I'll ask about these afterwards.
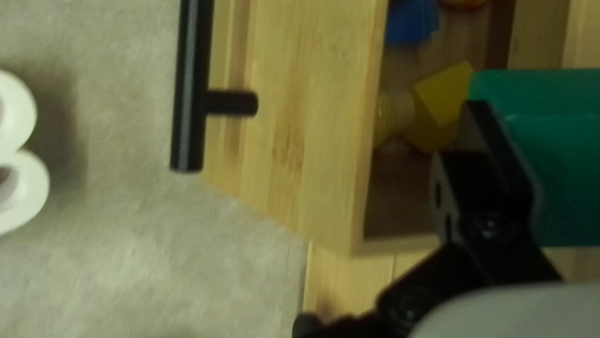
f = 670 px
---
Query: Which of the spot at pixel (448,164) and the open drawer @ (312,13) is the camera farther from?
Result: open drawer @ (312,13)
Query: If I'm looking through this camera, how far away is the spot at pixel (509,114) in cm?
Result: 14.9
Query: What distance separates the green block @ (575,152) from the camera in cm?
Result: 15.0
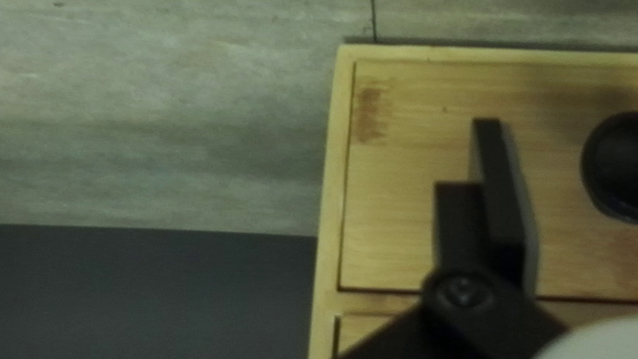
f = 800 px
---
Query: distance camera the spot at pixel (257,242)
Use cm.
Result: 55.3
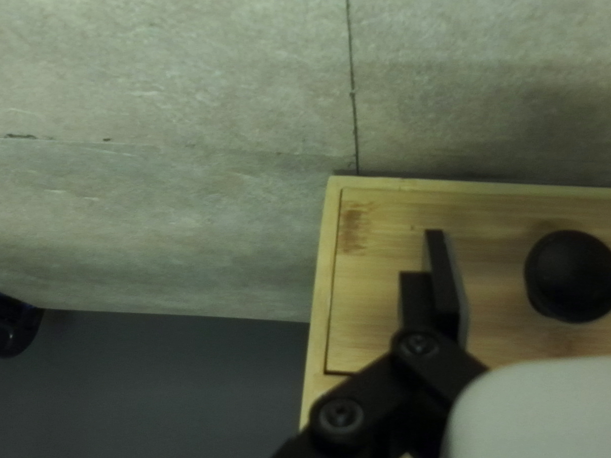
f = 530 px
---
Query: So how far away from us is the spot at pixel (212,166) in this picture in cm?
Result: 22.1
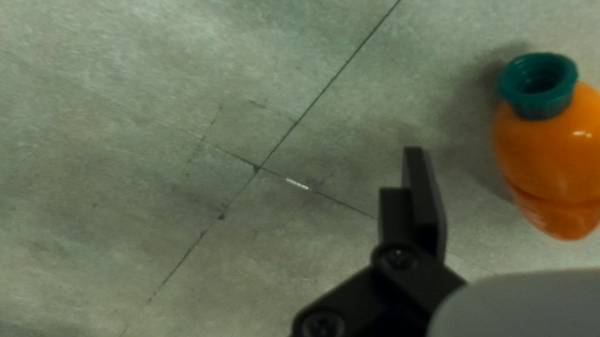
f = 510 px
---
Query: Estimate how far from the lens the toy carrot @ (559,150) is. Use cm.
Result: 14.2
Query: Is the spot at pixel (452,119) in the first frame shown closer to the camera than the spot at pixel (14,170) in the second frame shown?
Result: Yes.
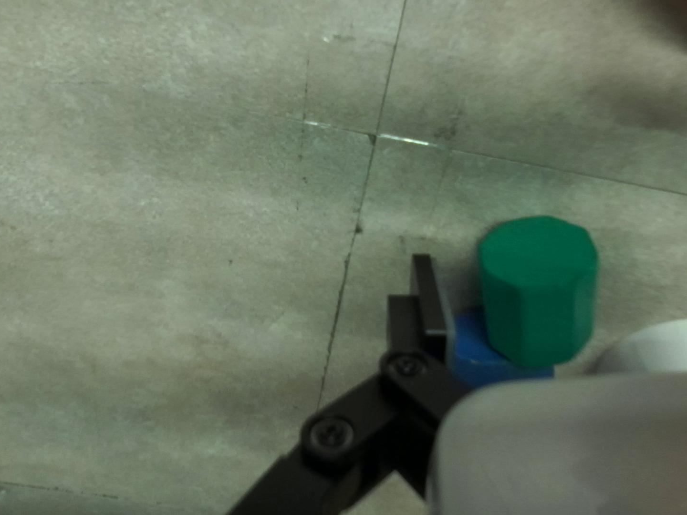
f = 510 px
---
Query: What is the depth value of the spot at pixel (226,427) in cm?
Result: 29.2
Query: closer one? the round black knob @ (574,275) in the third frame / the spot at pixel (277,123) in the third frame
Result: round black knob @ (574,275) in the third frame
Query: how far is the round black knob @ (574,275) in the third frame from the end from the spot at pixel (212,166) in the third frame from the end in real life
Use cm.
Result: 14.3
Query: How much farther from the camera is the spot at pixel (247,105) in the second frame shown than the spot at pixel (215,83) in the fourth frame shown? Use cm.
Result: 13.6
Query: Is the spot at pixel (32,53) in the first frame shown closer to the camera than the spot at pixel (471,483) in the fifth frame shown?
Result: No.
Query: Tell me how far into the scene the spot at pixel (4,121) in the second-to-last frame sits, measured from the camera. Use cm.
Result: 20.2
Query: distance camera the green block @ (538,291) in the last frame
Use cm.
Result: 15.9
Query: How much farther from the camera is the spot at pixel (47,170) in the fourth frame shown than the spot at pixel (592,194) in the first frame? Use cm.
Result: 6.8
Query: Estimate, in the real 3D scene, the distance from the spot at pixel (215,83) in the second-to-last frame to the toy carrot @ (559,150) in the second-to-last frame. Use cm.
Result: 11.1
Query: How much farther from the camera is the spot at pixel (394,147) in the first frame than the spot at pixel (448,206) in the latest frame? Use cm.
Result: 17.5
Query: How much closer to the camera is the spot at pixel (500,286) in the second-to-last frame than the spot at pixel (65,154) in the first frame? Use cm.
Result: 23.2
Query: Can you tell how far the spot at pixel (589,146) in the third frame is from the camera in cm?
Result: 17.3
